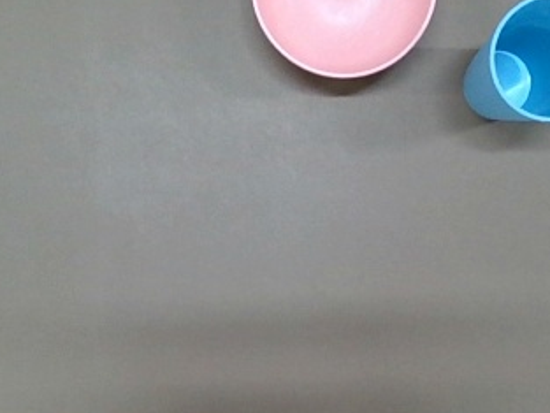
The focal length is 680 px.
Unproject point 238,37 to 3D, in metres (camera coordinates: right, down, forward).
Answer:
(-0.030, -0.135, 0.558)

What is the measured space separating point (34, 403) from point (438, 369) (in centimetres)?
34.0

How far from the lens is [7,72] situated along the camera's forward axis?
0.555m

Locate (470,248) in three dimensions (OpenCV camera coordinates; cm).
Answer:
(16.0, 3.5, 56.2)

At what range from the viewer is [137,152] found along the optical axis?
557mm

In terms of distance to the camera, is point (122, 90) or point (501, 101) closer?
point (501, 101)

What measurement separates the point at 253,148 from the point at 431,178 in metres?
0.147

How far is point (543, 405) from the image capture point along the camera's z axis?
0.563 m

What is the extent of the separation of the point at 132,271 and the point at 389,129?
239 mm

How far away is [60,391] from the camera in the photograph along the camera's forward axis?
1.819 feet

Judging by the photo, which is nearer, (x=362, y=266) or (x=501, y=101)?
(x=501, y=101)

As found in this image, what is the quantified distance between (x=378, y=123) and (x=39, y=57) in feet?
0.917

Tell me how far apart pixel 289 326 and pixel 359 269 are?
0.243 ft

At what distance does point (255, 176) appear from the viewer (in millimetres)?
558

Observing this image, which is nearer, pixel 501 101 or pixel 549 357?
pixel 501 101

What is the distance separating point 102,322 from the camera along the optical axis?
555mm

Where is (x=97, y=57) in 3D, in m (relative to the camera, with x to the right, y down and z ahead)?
(-0.143, -0.120, 0.556)

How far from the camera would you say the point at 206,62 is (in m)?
0.558

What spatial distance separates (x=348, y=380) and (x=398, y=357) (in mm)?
45

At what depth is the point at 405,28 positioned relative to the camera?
0.520m

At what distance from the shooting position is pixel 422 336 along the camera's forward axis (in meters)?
0.561
